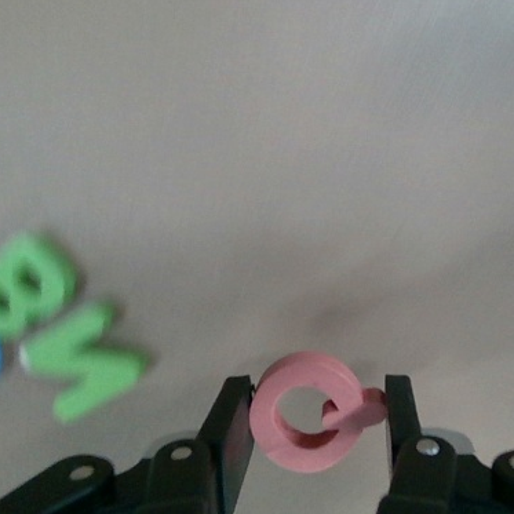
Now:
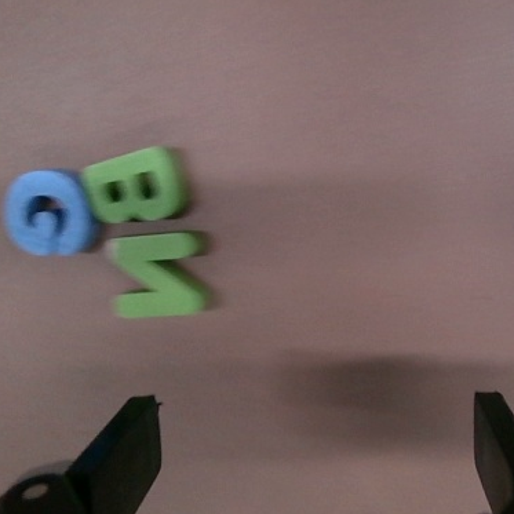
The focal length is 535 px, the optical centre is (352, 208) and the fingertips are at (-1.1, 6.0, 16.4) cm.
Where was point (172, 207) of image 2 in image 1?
[64, 287]
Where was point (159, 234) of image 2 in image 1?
[66, 321]
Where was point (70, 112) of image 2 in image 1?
out of view
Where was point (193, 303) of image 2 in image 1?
[133, 370]
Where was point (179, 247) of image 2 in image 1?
[93, 324]
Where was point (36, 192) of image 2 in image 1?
out of view
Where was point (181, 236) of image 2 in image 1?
[89, 312]
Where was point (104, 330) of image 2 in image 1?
[59, 445]
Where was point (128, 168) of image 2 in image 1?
[1, 268]
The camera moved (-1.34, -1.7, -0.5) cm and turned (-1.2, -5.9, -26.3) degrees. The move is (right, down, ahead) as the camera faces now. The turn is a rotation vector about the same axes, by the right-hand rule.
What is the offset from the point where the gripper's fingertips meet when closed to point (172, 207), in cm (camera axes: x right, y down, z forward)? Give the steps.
Match in image 1: (64, 287)
Lens distortion: small
Without the rotation = (64, 287) rotated by (1.2, 5.9, 26.3) degrees = (128, 155)
Parallax in y = 155 - 207 = -52 px
Pixels from centre = 155 - 208 = -53 px
Depth = (focal length * move down - pixels from centre * move ahead) / parallax = (535 * (-1.7) - (-53) * (-0.5)) / (-52) = (-909.5 - 26.5) / (-52) = -936 / (-52) = 18.0 cm
Right of the camera = (x - centre x) * depth / focal length = (172 - 352) * 18.0 / 535 = -6.1 cm
Down from the camera = (y - centre y) * depth / focal length = (207 - 208) * 18.0 / 535 = 0.0 cm
From the fingertips = (right, down, depth) - fingertips = (-6.1, 0.0, 18.0) - (-1.1, 6.0, 16.4) = (-5.0, -6.0, 1.6) cm
Between the fingers? no
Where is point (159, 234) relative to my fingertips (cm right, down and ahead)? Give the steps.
Match in image 1: (66, 321)
Lens distortion: small
Without the rotation = (66, 321) rotated by (1.2, 5.9, 26.3) degrees = (116, 185)
Parallax in y = 185 - 234 = -49 px
Pixels from centre = 185 - 208 = -23 px
Depth = (focal length * move down - pixels from centre * move ahead) / parallax = (535 * (-1.7) - (-23) * (-0.5)) / (-49) = (-909.5 - 11.5) / (-49) = -921 / (-49) = 18.8 cm
Right of the camera = (x - centre x) * depth / focal length = (159 - 352) * 18.8 / 535 = -6.8 cm
Down from the camera = (y - centre y) * depth / focal length = (234 - 208) * 18.8 / 535 = 0.9 cm
From the fingertips = (right, down, depth) - fingertips = (-6.8, 0.9, 18.8) - (-1.1, 6.0, 16.4) = (-5.7, -5.1, 2.4) cm
Between the fingers? no
